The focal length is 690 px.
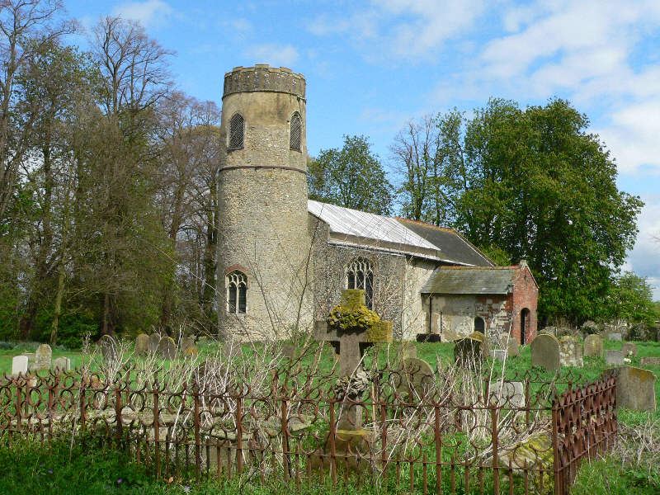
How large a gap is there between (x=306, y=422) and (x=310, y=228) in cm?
2046

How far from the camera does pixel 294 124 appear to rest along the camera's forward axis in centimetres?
2677

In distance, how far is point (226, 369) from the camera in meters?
8.24

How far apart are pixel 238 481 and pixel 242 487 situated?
0.29ft

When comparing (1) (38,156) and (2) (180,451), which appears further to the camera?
(1) (38,156)

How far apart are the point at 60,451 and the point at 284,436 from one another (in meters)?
2.51

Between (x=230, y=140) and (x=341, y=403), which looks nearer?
(x=341, y=403)

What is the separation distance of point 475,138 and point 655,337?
15.2 m

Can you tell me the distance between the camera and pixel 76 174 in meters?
25.5

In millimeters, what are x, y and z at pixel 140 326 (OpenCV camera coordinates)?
(-7534, 3135, 27328)

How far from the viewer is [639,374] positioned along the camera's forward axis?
9586 mm

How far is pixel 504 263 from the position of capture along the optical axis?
3756 cm

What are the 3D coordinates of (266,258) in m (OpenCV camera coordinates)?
(-2.44, 0.42, 26.17)

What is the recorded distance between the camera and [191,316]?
101ft

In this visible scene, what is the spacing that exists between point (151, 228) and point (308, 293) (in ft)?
21.5

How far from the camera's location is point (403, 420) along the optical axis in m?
7.15

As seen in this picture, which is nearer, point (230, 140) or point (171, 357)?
point (171, 357)

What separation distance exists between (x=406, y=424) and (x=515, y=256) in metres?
33.6

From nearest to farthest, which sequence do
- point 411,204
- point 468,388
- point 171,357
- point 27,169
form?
point 468,388 < point 171,357 < point 27,169 < point 411,204

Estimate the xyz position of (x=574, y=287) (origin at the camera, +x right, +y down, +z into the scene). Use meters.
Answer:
(12.51, 2.05, 35.12)

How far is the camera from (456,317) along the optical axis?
93.3 ft

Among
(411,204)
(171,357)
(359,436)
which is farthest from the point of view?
(411,204)

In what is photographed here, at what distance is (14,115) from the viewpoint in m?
24.5
